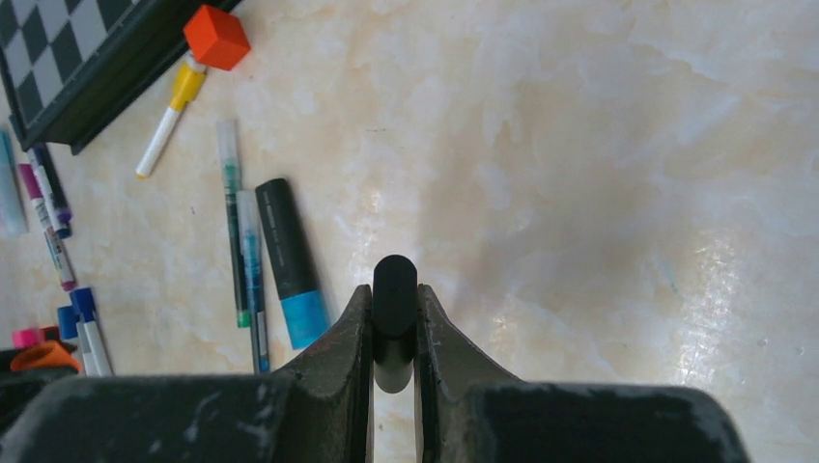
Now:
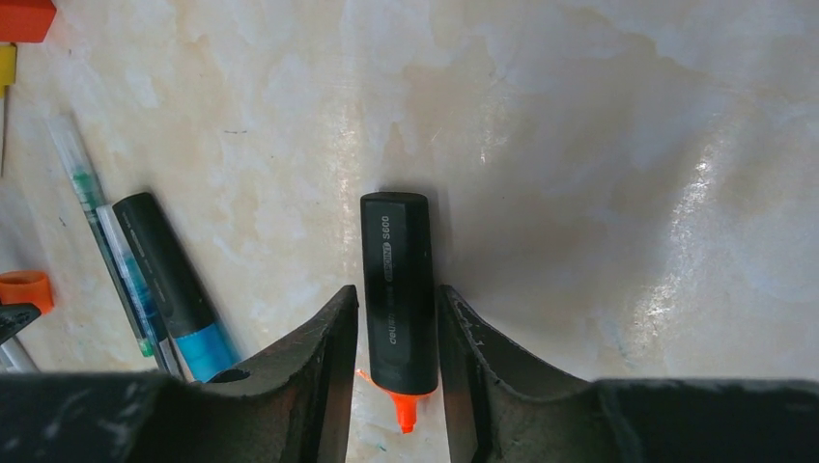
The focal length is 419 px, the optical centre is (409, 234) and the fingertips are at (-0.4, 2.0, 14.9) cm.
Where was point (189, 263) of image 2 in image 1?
[304, 239]
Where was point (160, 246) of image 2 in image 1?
[287, 221]
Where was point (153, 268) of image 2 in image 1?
[279, 237]
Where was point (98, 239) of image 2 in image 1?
[229, 218]
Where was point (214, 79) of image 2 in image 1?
[367, 93]
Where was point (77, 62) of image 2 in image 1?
[254, 84]
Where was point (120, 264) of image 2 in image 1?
[243, 239]
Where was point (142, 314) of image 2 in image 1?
[250, 285]
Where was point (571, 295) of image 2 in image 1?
[633, 243]
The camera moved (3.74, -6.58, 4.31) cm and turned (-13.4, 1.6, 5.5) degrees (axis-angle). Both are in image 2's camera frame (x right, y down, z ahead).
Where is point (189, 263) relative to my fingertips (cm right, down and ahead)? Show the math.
Same point in image 1: (304, 239)
Lens distortion: small
Without the rotation = (304, 239) rotated by (13.4, -1.6, -5.5) degrees = (285, 150)
Shift in y = 150 − 263 = -113 px
Pixels from centre = 150 − 234 = -84 px
Depth = (focal length × move down − pixels from centre × move ahead) ÷ shift = (419 × (-6.58) − (-84) × 4.31) ÷ (-113) = (-2757.02 − (-362.04)) ÷ (-113) = -2394.98 ÷ (-113) = 21.2 cm
Right of the camera ≈ -11.3 cm
Down from the camera ≈ 1.5 cm
From the fingertips = (right, down, depth) − fingertips = (-11.3, 1.5, 21.2) − (-0.4, 2.0, 14.9) = (-10.9, -0.5, 6.3) cm
Between the fingers? no
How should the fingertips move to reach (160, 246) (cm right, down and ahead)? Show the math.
Same point in image 1: (287, 221)
Lens distortion: small
Without the rotation = (287, 221) rotated by (13.4, -1.6, -5.5) degrees = (264, 133)
Shift in y = 133 − 246 = -113 px
Pixels from centre = 133 − 234 = -101 px
Depth = (focal length × move down − pixels from centre × move ahead) ÷ shift = (419 × (-6.58) − (-101) × 4.31) ÷ (-113) = (-2757.02 − (-435.31)) ÷ (-113) = -2321.71 ÷ (-113) = 20.5 cm
Right of the camera = (x − centre x) × depth ÷ focal length = (160 − 409) × 20.5 ÷ 419 = -12.2 cm
Down from the camera = (y − centre y) × depth ÷ focal length = (246 − 234) × 20.5 ÷ 419 = 0.6 cm
From the fingertips = (right, down, depth) − fingertips = (-12.2, 0.6, 20.5) − (-0.4, 2.0, 14.9) = (-11.8, -1.4, 5.6) cm
Between the fingers? no
